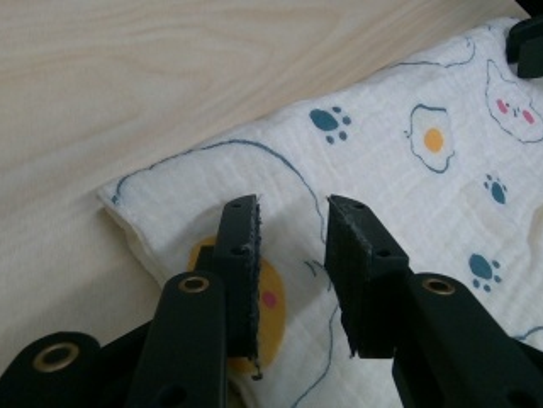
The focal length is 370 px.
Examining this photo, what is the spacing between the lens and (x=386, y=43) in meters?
0.202

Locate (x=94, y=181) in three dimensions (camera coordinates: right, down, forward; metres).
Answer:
(-0.052, -0.007, 0.106)

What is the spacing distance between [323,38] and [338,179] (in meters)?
0.087

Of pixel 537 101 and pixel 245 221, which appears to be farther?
pixel 537 101

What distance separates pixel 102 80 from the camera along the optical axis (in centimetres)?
12.2

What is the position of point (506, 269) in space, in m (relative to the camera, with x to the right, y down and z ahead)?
(0.103, 0.029, 0.164)

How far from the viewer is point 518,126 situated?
0.217 metres

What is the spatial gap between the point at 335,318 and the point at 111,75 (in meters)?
0.106

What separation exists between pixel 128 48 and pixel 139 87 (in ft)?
0.059

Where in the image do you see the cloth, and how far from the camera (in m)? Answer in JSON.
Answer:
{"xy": [452, 196], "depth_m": 0.170}

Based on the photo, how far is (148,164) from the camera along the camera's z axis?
0.108m

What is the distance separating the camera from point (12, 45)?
0.114 m

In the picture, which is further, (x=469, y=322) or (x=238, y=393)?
(x=238, y=393)

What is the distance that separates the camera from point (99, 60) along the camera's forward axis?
12.4cm

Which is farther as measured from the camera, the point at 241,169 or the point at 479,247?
the point at 479,247

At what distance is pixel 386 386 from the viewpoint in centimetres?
9.7

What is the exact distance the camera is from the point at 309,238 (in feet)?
0.357

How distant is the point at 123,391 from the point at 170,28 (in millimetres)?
132
